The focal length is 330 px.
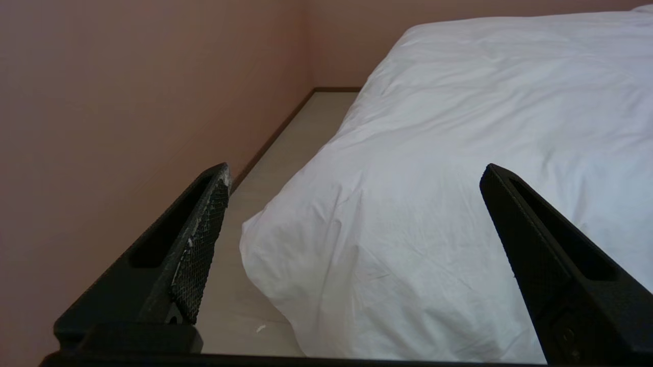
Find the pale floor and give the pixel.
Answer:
[262, 200]

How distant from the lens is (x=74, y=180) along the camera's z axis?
2.853 ft

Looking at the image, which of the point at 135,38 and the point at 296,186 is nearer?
the point at 296,186

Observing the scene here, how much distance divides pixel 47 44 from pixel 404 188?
89.5 centimetres

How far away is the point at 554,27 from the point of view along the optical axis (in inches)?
53.05

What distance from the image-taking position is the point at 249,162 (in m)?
1.776

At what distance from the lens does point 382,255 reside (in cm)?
59.7

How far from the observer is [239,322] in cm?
104.3

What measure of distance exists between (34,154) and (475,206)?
0.967 m

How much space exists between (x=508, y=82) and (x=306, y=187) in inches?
23.55

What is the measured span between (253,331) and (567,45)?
137.4 centimetres

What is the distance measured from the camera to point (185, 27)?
4.060ft

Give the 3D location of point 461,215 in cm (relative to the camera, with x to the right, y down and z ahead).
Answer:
(22.6, 4.7, 55.9)

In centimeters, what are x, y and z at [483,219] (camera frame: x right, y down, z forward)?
(25.6, 5.2, 54.2)

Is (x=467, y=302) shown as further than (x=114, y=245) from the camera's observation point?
No

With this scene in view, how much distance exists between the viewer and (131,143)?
104.1cm

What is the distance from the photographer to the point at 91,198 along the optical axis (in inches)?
36.27

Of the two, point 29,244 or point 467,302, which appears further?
point 29,244
